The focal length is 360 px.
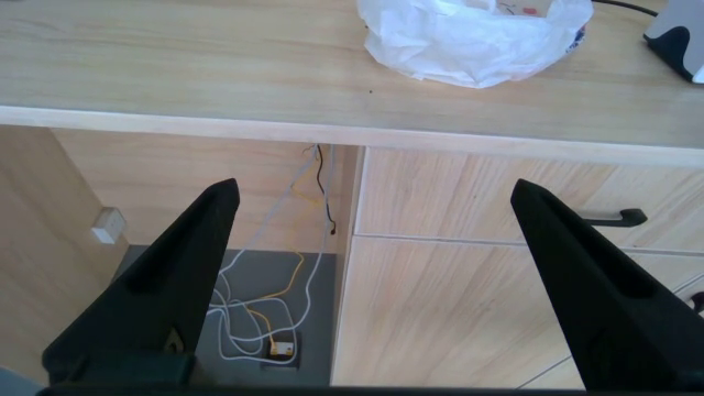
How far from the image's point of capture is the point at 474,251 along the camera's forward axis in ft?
1.368

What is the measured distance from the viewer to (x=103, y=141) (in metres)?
0.908

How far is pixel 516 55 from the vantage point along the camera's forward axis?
28.6 cm

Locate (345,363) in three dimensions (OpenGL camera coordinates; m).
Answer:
(-0.011, -0.323, -0.726)

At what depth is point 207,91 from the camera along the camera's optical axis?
11.40 inches

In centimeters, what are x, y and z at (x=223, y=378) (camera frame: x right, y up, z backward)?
(-36.7, -50.7, -103.7)

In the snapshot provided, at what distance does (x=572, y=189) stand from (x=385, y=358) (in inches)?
19.48

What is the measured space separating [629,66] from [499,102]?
0.174 m

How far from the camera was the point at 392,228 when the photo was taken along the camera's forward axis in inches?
15.42

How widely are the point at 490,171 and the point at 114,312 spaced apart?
0.310 meters

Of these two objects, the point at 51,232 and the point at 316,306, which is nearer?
the point at 51,232

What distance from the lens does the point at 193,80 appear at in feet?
0.982

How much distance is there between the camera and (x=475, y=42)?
0.271 m

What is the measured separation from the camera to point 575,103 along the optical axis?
1.051 ft

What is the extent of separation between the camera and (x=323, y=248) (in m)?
1.224

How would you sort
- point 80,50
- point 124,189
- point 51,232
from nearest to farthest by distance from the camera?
point 80,50 < point 51,232 < point 124,189

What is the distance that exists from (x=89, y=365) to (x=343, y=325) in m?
0.551

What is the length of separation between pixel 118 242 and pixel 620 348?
1.360 metres

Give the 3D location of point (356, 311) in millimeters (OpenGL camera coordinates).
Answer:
(8, -165, -546)

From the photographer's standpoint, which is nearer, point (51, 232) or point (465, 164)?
point (465, 164)

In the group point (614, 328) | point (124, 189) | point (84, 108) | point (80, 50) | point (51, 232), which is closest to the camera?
point (614, 328)

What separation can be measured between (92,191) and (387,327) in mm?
948
